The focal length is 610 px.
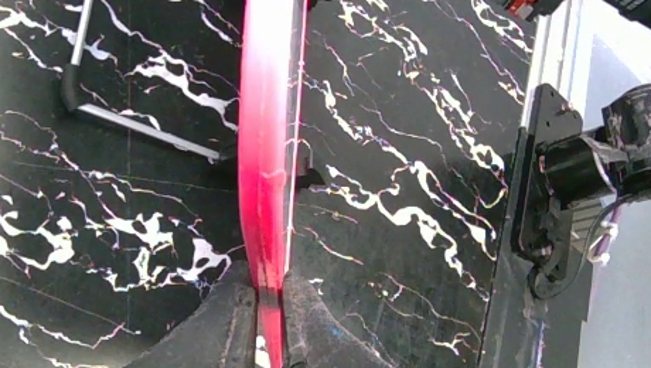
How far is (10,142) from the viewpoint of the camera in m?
0.30

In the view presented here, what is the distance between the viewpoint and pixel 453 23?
58.2 cm

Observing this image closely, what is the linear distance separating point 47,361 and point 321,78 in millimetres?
271

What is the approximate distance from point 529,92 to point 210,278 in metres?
0.42

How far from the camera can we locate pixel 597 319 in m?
0.60

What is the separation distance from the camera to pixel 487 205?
540 millimetres

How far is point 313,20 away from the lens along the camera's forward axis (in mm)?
467

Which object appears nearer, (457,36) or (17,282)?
(17,282)

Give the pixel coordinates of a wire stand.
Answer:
[89,2]

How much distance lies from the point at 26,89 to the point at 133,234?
0.10m

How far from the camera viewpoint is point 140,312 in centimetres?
32.4

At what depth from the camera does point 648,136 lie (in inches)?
19.63

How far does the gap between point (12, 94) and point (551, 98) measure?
51.7 cm

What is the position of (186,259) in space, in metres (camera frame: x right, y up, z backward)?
(-0.081, -0.044, -0.350)

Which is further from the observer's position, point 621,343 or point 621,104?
point 621,343

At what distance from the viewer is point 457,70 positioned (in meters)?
0.57

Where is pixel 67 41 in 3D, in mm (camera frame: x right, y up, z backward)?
(-147, 81, -339)

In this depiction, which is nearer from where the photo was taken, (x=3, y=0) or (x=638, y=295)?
(x=3, y=0)
